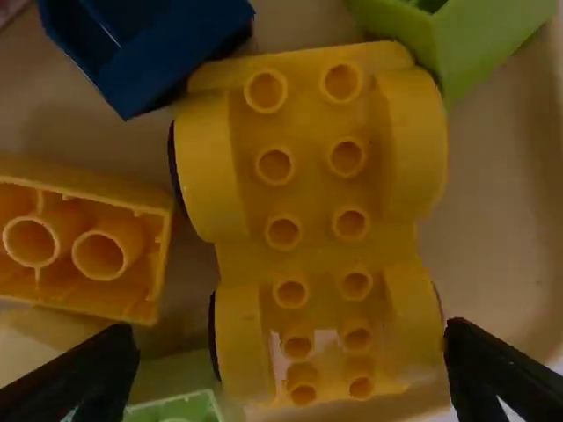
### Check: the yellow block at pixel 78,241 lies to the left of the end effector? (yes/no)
yes

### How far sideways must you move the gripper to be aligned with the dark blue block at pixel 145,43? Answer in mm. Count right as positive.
-28

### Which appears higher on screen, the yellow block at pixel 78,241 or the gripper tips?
the yellow block at pixel 78,241

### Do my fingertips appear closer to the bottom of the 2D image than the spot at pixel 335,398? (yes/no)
no

